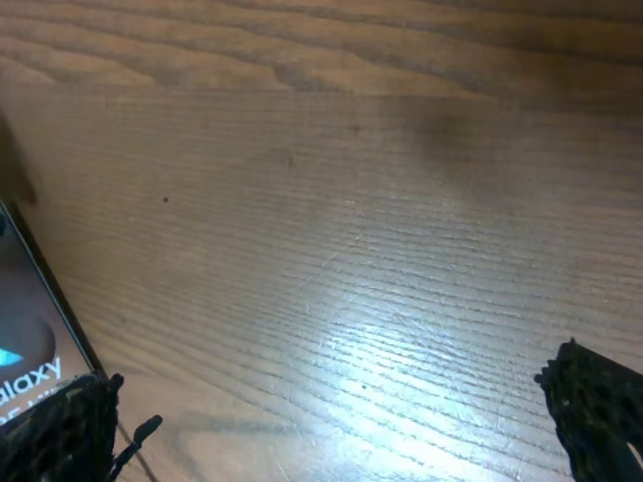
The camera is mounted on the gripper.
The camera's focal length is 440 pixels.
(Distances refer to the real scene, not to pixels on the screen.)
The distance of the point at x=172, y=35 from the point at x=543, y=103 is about 198 millimeters.
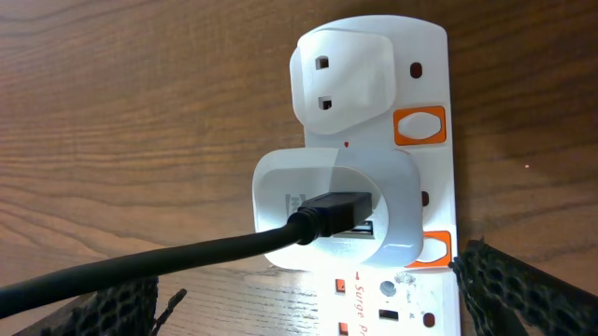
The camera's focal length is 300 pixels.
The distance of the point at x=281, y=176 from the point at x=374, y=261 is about 47 millimeters.
